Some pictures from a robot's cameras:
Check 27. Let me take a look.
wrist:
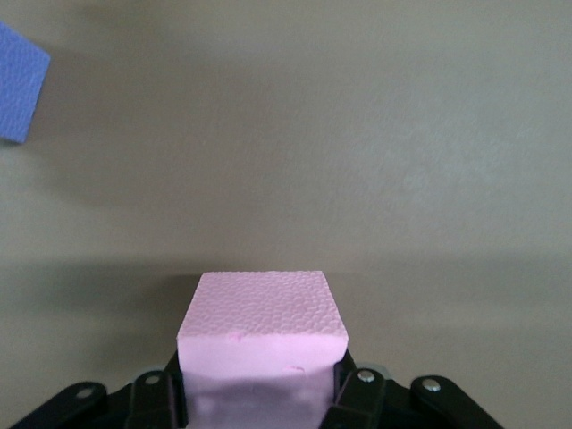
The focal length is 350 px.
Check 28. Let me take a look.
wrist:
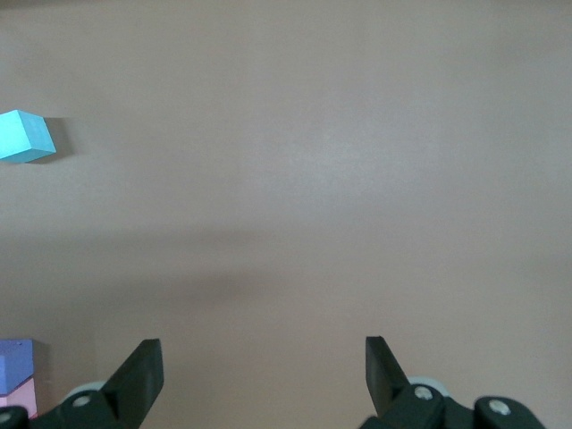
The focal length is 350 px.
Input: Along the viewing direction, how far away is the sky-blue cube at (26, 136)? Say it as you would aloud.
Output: Fifty-one centimetres
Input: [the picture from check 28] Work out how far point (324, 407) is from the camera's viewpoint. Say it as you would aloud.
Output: Sixty-two centimetres
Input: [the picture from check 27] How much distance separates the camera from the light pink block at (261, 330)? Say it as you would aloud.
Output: Twelve centimetres
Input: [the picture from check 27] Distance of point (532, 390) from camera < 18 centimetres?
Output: No
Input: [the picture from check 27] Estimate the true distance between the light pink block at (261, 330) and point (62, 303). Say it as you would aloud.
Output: Seventeen centimetres
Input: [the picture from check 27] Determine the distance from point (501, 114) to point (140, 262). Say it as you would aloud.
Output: Twenty-six centimetres
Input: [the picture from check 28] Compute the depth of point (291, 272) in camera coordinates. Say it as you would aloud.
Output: Sixty centimetres
